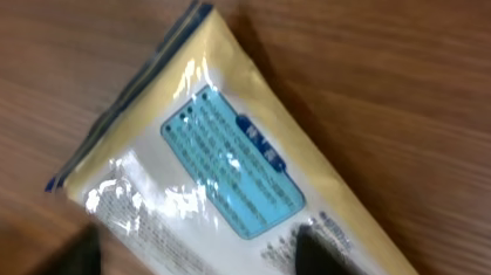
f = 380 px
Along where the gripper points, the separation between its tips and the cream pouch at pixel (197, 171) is 5.3 centimeters.
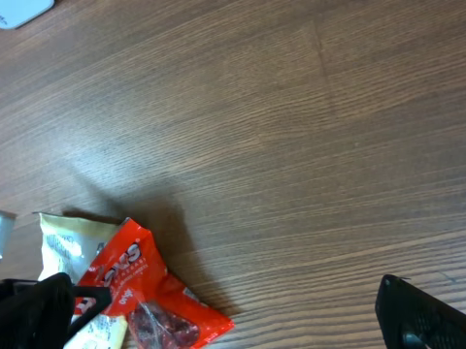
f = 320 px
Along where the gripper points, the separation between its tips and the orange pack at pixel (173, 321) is 14.2 centimeters.
